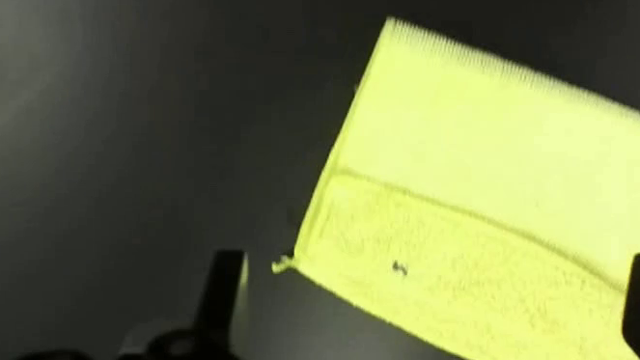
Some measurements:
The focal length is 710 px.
Give an estimate of the distance between the point at (598, 53) and the point at (252, 155). Answer in inches.
Answer:
6.7 inches.
I want to know how far the point at (62, 330) is from the camera. Answer in inches.
Answer:
16.2 inches.
What is the depth value of the point at (367, 295)? Answer in inches.
Answer:
14.6 inches.
What's the depth to the point at (638, 120)? Answer in inches.
Answer:
12.8 inches.
I want to know how far the point at (65, 96) is from the camera. Answer in inches.
Answer:
14.4 inches.
how far away is the point at (399, 345) from the camera in this shot
Answer in inches.
Answer:
15.0 inches.
How long would a straight line from the point at (367, 295) to the point at (638, 120) be? Answer in inches.
Answer:
6.1 inches.
Not the pixel distance, the real one: how far is the point at (399, 345) from the point at (62, 330)? Answer in inches.
Answer:
7.7 inches.
